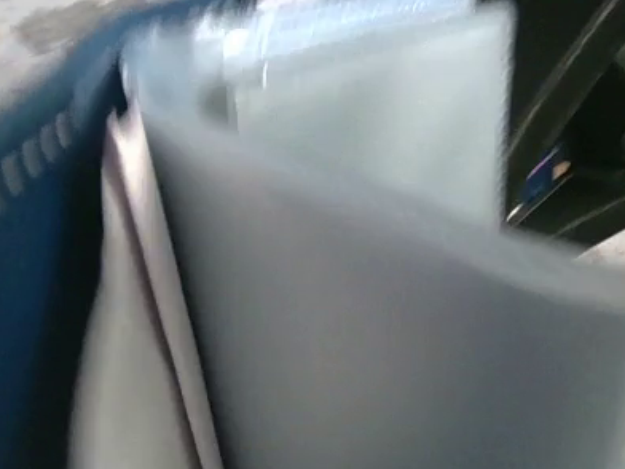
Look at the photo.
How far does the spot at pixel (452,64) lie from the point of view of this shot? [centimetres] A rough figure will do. 10 centimetres
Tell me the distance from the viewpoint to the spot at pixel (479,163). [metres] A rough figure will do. 0.11 metres
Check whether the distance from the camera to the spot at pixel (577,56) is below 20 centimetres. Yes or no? yes
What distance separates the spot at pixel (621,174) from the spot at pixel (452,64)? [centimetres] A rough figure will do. 6 centimetres
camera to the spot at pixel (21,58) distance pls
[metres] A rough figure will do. 0.53 metres
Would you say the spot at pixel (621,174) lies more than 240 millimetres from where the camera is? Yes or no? no
